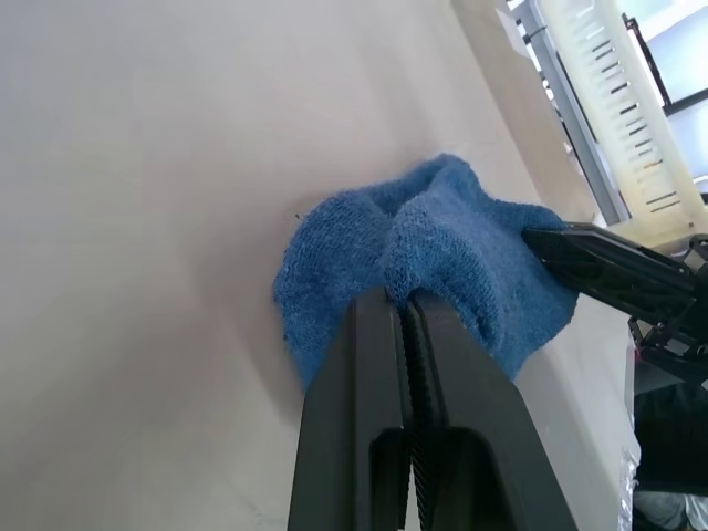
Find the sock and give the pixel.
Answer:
(444,243)

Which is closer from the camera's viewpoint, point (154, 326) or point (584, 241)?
point (154, 326)

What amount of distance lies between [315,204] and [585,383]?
0.23m

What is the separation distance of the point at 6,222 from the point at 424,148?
0.577 ft

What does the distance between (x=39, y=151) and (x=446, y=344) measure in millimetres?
84

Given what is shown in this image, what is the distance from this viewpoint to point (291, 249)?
120mm

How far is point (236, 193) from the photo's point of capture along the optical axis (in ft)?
0.38

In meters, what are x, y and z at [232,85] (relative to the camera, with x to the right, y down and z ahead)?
(-0.036, -0.054, 0.129)

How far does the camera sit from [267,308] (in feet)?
0.36

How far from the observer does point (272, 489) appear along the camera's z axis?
9.5 centimetres

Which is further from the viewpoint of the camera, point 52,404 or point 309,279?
point 309,279

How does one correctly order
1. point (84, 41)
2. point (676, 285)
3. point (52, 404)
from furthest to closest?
point (676, 285) > point (84, 41) > point (52, 404)

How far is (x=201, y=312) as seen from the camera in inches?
3.80

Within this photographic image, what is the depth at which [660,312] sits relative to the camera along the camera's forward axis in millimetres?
180

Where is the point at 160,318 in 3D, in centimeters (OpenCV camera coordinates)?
(-4.0, 1.1, 8.9)

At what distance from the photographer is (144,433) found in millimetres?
80

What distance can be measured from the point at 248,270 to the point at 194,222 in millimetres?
17

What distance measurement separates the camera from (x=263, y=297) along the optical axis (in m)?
0.11
